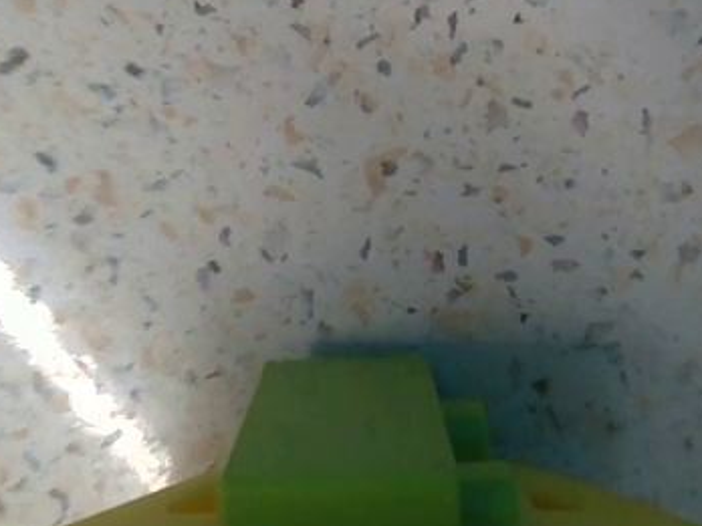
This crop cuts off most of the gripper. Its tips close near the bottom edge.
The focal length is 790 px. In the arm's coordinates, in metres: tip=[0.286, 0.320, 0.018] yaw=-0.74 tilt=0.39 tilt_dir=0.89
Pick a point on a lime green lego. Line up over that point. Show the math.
Lime green lego: pixel (329, 494)
Spot straight below the gripper: (373, 502)
Offset right in the image ~ -0.003 m
Offset up in the image ~ 0.014 m
Image right, in the arm's axes = (cos(yaw), sin(yaw)) = (cos(-0.74), sin(-0.74)) = (0.738, -0.674)
Image up, in the arm's axes = (-sin(yaw), cos(yaw)) = (0.674, 0.738)
Move = offset right * image right + offset up * image up = -0.003 * (0.738, -0.674) + 0.014 * (0.674, 0.738) = (0.007, 0.012) m
Goal = tip + move = (0.286, 0.320) + (0.007, 0.012) = (0.293, 0.332) m
Length of the move = sqrt(0.007**2 + 0.012**2) = 0.014 m
Lined up to begin with (within 0.02 m)? 0.014 < 0.02, so yes
